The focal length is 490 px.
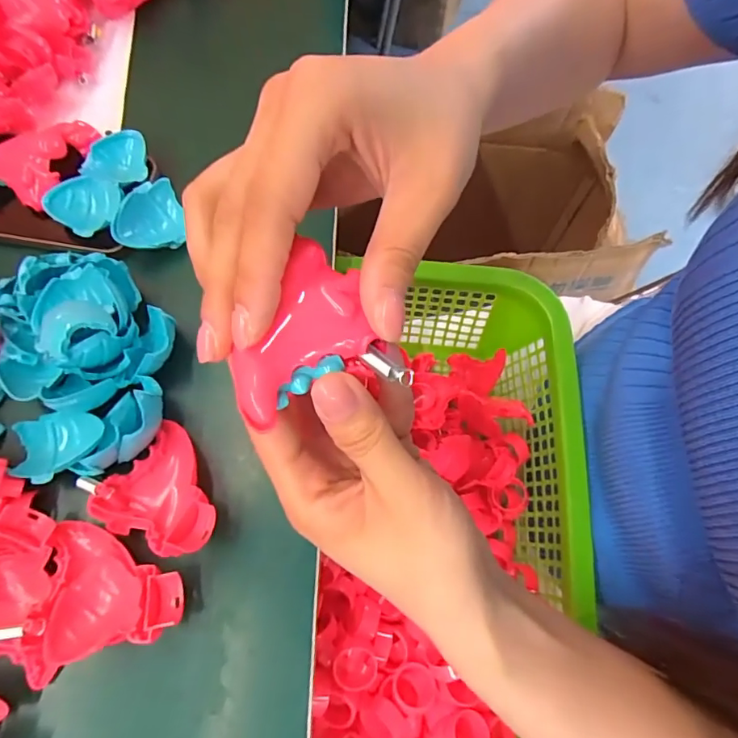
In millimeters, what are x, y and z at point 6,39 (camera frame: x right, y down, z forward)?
(-246, -224, 332)

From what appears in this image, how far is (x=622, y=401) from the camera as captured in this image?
0.990 ft

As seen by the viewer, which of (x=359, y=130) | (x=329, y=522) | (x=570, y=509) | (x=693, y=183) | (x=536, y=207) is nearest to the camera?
(x=359, y=130)

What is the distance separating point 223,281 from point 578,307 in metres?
0.446

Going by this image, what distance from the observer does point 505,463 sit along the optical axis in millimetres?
363

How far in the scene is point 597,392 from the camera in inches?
13.37

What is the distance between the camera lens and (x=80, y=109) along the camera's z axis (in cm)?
34.9

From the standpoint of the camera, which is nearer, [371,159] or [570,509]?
[371,159]

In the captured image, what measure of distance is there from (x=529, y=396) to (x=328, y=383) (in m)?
0.254

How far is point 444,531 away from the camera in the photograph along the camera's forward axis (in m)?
0.173

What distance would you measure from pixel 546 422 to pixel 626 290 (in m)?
0.427

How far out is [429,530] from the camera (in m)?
0.172

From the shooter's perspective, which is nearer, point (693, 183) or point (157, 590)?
point (157, 590)

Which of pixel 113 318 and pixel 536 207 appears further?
pixel 536 207

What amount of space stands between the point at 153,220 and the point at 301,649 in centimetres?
25.8

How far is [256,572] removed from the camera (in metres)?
0.255

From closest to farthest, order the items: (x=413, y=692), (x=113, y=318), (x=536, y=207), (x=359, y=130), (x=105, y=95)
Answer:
(x=359, y=130) → (x=113, y=318) → (x=413, y=692) → (x=105, y=95) → (x=536, y=207)

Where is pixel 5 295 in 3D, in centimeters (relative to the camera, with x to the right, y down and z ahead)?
(-21.0, -4.2, 28.1)

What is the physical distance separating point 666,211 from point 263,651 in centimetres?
154.5

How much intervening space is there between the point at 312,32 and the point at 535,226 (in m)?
0.605

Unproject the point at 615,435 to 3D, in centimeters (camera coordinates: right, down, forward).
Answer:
(15.1, 4.1, 29.9)

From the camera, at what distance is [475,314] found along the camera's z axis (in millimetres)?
397

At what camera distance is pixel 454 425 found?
1.306 feet
